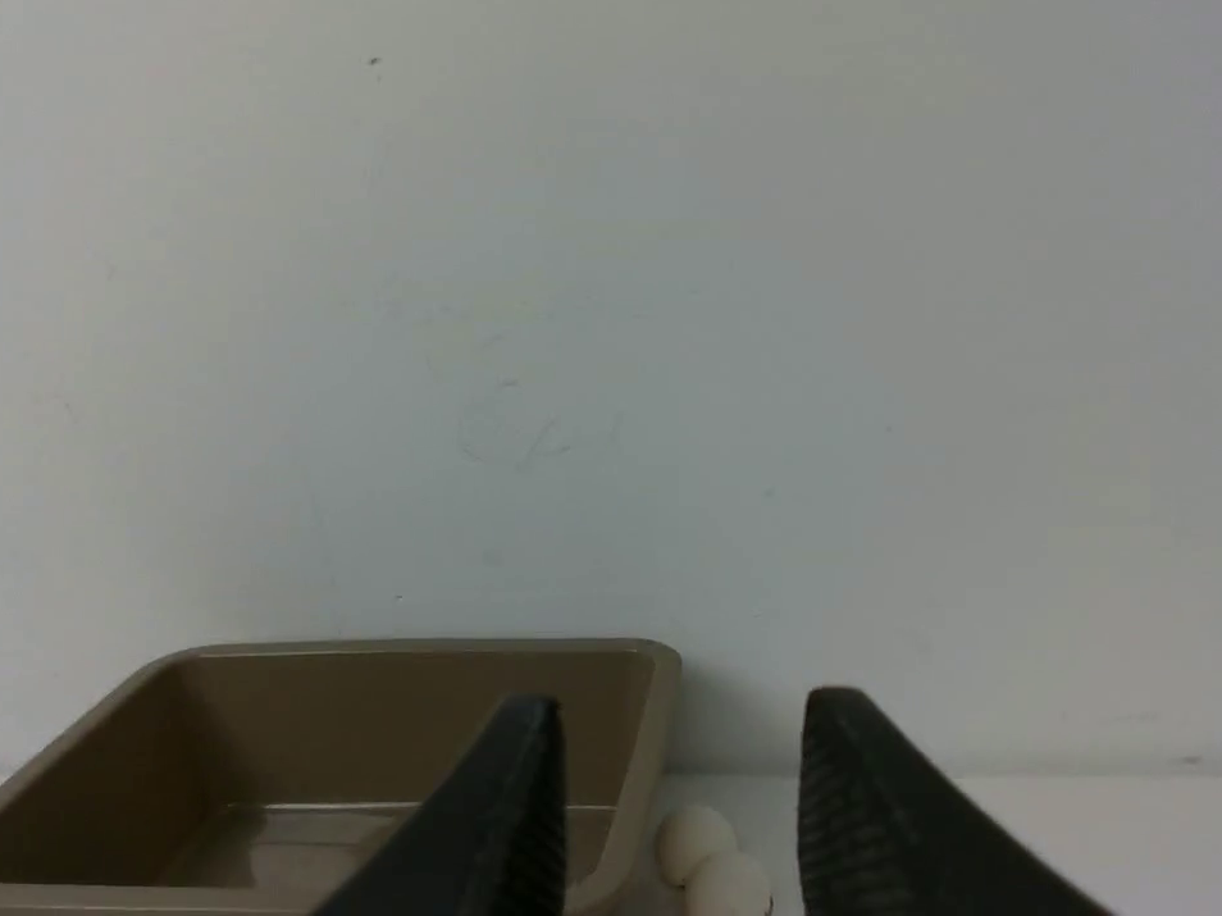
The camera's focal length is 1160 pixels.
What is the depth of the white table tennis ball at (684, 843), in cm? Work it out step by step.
True size ≈ 3.8 cm
Edge pixels: (658, 862), (723, 816)
Size in pixels = √((723 − 658)² + (862 − 816)²) = 80 px
Distance = focal length × true size ÷ size in pixels = 1160 × 3.8 ÷ 80 = 55.1 cm
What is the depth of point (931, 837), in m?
0.085
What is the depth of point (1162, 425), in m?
0.572
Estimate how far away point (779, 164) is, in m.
0.549
